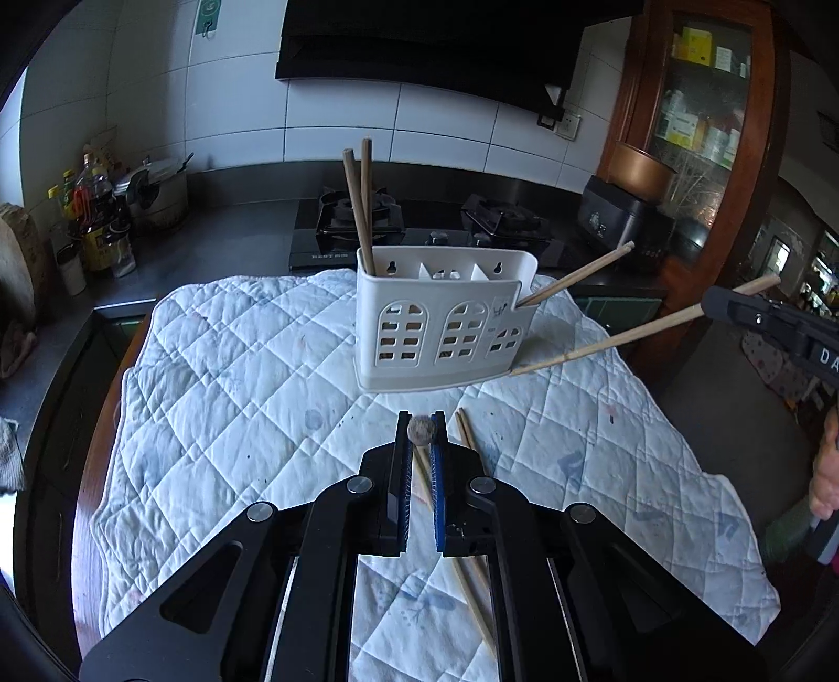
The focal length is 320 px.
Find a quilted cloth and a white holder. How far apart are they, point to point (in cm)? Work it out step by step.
Quilted cloth: pixel (236, 367), depth: about 33.4 cm
White holder: pixel (440, 320), depth: about 29.8 cm
Offset in the image plane: about 24.1 cm
Depth offset = 33.4 - 29.8 = 3.6 cm
Straight-line distance = sqrt(offset in the image plane^2 + depth offset^2) = sqrt(24.1^2 + 3.6^2) = 24.4 cm
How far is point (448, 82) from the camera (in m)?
0.704
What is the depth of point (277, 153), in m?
0.776
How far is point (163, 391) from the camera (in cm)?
28.0
